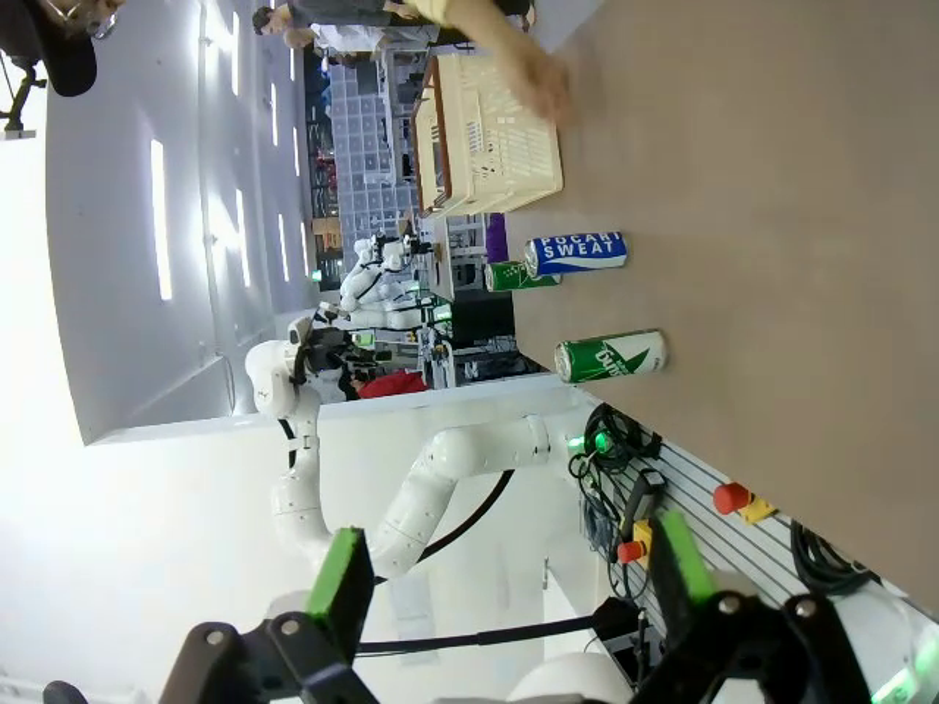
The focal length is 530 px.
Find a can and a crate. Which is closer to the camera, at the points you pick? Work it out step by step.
Can: pixel (637, 352), depth ≈ 61.9 cm
Crate: pixel (487, 153), depth ≈ 83.5 cm
Depths: 61.9 < 83.5
Closer to the camera: can
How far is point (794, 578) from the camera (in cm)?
55.7
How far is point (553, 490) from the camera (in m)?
2.268
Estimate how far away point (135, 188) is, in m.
2.610
